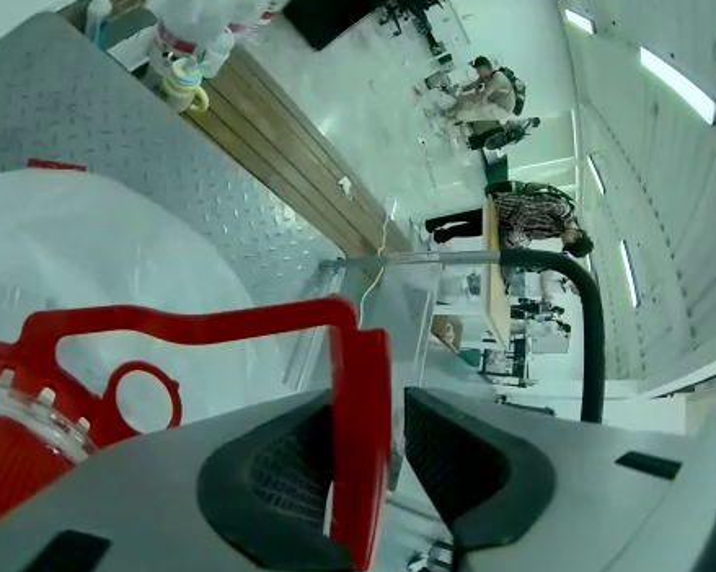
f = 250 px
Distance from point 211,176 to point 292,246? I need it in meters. 0.27 m
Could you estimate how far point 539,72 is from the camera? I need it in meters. 3.16 m
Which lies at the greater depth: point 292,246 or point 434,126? point 434,126
